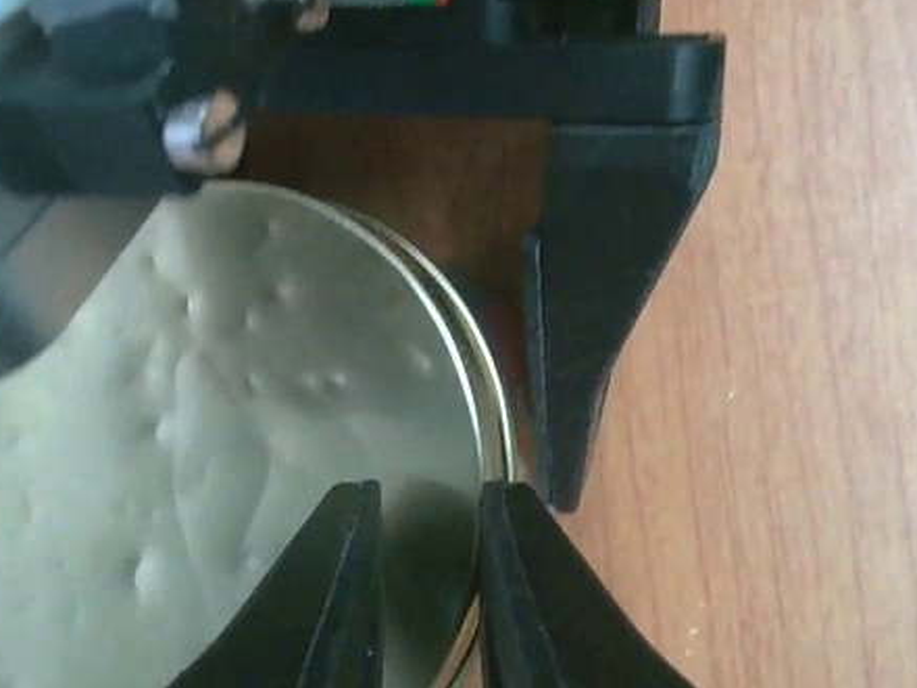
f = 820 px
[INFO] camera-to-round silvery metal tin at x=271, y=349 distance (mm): 109
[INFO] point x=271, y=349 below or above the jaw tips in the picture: above
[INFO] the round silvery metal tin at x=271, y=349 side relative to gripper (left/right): left
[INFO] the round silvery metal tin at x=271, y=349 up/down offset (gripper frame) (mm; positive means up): 13
